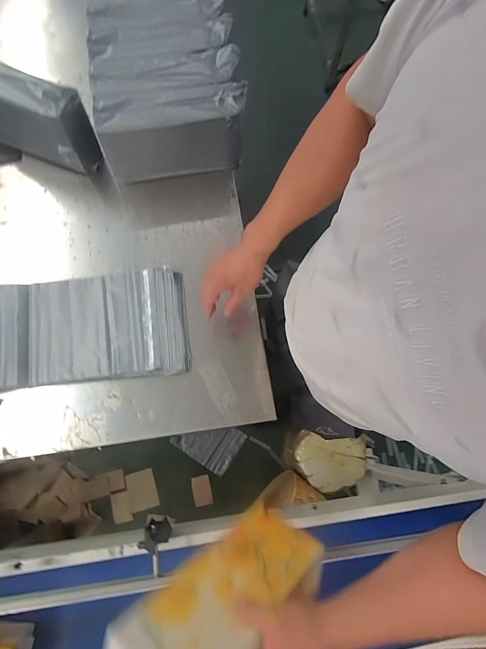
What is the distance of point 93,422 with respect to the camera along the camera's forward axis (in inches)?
22.51

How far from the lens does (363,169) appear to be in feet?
0.910

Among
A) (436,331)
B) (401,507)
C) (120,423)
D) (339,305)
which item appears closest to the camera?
(436,331)

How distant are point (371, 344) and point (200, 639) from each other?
39.6 cm

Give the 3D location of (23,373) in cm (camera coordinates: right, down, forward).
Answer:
(-46.7, 11.0, 59.2)

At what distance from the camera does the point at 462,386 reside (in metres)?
0.228

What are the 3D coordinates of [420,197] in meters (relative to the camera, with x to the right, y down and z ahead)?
(0.118, -0.082, 0.227)

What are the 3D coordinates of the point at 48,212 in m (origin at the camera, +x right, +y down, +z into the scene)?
(-0.473, -0.257, 0.733)

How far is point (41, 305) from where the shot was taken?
63.7 centimetres

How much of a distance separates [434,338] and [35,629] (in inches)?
36.08

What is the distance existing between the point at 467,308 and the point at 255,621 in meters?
0.425

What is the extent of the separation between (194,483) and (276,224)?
3.802 ft

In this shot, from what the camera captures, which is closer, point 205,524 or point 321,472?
point 205,524

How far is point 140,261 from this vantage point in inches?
27.14

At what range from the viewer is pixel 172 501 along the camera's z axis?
1.232 metres

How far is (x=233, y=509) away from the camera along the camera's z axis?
4.660ft

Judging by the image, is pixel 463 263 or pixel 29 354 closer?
pixel 463 263

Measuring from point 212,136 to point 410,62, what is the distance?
1.802ft

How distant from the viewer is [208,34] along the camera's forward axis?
0.735 meters

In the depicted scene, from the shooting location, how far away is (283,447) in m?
1.272

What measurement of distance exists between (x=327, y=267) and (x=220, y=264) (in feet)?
0.713

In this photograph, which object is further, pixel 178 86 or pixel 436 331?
pixel 178 86

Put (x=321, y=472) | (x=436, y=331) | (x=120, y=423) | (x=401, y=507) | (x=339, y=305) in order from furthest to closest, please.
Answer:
(x=321, y=472)
(x=401, y=507)
(x=120, y=423)
(x=339, y=305)
(x=436, y=331)
